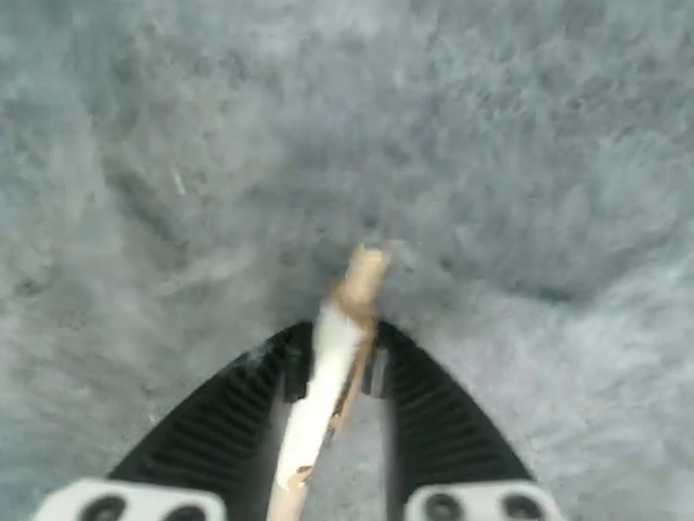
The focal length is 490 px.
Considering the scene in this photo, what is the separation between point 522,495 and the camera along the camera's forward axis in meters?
0.08

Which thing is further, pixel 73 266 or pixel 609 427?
pixel 609 427

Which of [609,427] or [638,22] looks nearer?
[638,22]

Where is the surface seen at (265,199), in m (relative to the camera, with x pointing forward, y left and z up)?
(0.104, 0.020, 0.013)

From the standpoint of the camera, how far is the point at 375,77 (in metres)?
0.09

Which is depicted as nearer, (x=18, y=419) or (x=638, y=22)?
(x=638, y=22)

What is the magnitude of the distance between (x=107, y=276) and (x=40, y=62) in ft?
0.15

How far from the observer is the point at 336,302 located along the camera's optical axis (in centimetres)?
11.6

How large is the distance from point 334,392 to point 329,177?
0.05 m

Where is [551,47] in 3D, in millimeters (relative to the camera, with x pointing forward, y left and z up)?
(93, -37, 40)

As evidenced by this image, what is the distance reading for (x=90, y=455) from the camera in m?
0.14

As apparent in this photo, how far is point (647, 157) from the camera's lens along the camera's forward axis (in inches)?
4.14

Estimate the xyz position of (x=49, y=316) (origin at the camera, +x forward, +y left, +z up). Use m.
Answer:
(0.116, 0.073, -0.013)

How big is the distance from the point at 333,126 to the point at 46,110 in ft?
0.18

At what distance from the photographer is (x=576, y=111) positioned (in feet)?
0.33

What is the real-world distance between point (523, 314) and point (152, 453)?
8.9 cm

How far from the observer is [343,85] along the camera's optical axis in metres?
0.09

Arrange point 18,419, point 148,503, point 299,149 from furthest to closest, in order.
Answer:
1. point 18,419
2. point 299,149
3. point 148,503

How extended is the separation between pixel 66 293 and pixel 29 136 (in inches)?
1.45

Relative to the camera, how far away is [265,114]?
0.313ft

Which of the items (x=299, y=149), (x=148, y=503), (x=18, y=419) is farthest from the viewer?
(x=18, y=419)

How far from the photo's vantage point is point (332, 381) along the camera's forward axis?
0.397 feet
